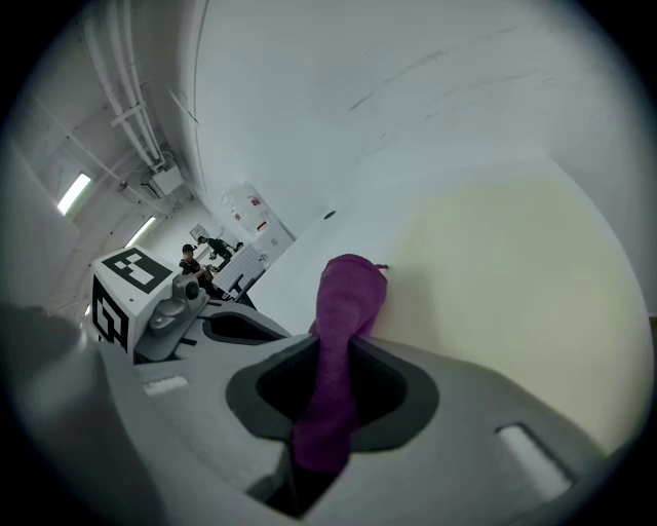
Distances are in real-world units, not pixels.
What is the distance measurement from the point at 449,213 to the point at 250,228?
1449 mm

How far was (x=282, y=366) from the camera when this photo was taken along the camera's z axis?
6.5 centimetres

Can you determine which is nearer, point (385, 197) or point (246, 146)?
point (385, 197)

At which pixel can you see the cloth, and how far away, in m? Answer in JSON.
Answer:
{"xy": [344, 317], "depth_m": 0.103}

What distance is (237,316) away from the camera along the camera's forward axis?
144 millimetres

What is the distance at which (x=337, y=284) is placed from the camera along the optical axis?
4.57 inches

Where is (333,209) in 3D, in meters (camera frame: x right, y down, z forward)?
(0.015, -0.254, 0.748)

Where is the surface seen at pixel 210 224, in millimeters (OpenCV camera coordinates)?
(-3761, -1133, 4152)

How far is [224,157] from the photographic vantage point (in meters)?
1.120

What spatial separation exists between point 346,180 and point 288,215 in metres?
0.688

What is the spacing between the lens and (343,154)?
54.4cm

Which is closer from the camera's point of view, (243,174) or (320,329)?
(320,329)

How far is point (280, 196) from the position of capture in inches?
41.80

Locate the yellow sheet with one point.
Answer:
(504,299)

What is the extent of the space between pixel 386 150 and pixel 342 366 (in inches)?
23.06

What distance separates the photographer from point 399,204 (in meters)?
0.390

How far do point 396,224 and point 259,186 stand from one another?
3.945ft

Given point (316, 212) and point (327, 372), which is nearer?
point (327, 372)

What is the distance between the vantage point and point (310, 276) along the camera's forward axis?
40.3 centimetres
